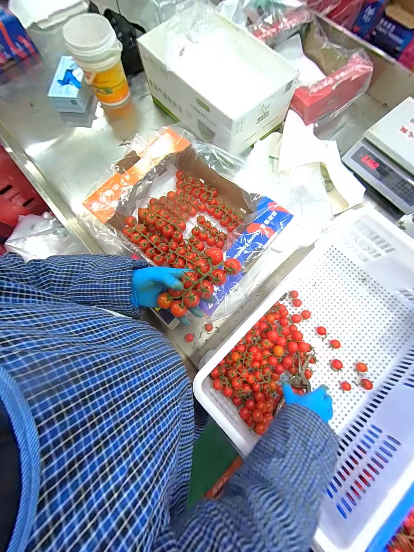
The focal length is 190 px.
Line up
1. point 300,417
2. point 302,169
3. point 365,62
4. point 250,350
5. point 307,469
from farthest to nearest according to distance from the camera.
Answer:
1. point 365,62
2. point 302,169
3. point 250,350
4. point 300,417
5. point 307,469

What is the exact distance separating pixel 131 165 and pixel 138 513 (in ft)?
1.865

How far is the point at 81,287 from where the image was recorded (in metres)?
0.303

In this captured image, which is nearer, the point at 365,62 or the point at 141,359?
the point at 141,359

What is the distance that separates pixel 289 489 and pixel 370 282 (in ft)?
1.930

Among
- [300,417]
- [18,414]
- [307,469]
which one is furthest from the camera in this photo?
[300,417]

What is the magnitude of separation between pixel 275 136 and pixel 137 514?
0.959m

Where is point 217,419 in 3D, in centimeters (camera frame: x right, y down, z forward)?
(2.2, 28.6, 37.9)

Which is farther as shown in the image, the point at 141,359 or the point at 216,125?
the point at 216,125

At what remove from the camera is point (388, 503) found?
349 mm

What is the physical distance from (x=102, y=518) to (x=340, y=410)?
0.617 metres

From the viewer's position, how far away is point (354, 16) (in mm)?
1058

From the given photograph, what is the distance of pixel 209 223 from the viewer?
1.651 feet

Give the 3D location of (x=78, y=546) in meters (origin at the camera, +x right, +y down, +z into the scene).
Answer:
(-0.083, 0.175, 0.123)

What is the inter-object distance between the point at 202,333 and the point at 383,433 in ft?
1.581

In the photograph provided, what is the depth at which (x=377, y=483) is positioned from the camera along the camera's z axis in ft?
1.232

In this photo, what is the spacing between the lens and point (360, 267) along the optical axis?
2.000 feet

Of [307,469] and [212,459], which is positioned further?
[212,459]

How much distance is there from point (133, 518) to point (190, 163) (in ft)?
2.006

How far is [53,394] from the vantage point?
14.6cm

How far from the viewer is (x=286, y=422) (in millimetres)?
345

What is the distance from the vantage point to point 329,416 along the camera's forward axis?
41.2 cm

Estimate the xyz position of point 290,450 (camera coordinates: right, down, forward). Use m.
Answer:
(0.135, 0.283, 0.308)
